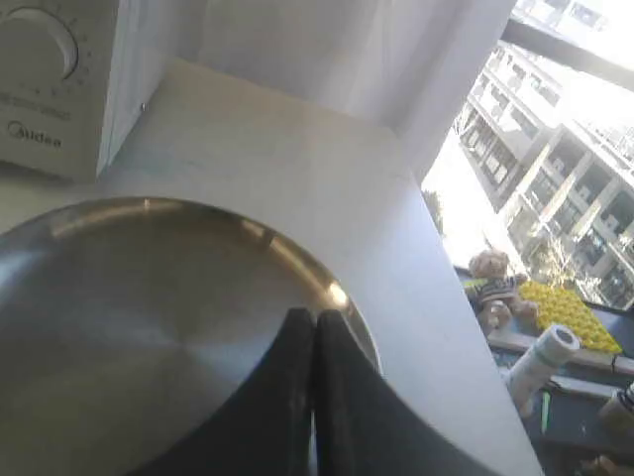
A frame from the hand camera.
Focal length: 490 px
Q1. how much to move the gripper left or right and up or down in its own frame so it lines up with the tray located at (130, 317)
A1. Move 11.6 cm left and 9.7 cm down.

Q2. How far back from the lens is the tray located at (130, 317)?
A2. Close to 31.4 cm.

